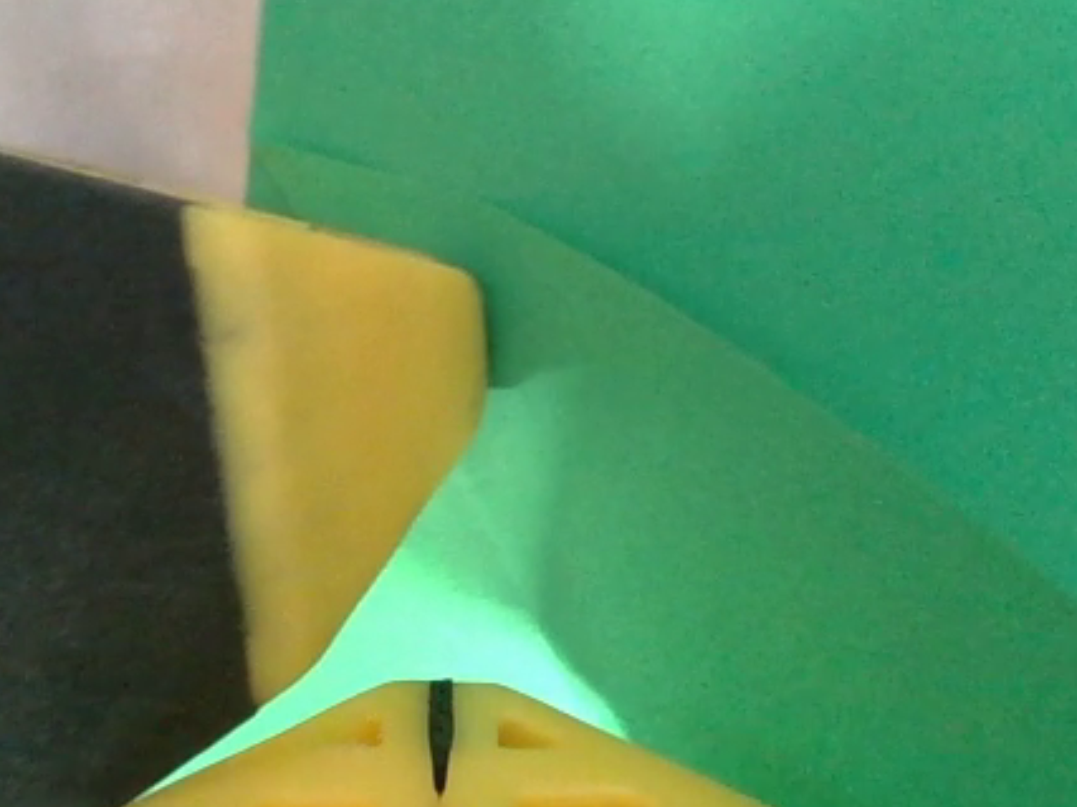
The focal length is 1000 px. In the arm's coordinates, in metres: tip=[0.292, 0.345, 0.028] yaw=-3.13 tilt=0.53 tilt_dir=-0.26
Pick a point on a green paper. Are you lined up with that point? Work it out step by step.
Green paper: at (850, 39)
Going straight down, the gripper lands at: (525, 639)
Offset right in the picture ≈ 0.026 m
Offset up in the picture ≈ 0.062 m
Picture right, in the arm's axes = (cos(yaw), sin(yaw)) = (cos(-3.13), sin(-3.13)) = (-1.000, -0.012)
Picture up, in the arm's axes = (-sin(yaw), cos(yaw)) = (0.012, -1.000)
Move = offset right × picture right + offset up × picture up = 0.026 × (-1.000, -0.012) + 0.062 × (0.012, -1.000) = (-0.025, -0.062) m
Goal = tip + move = (0.292, 0.345) + (-0.025, -0.062) = (0.267, 0.283) m
Distance to move = √((-0.025)² + (-0.062)²) = 0.067 m
Lined up (within 0.02 m)? 0.067 ≥ 0.02, so no
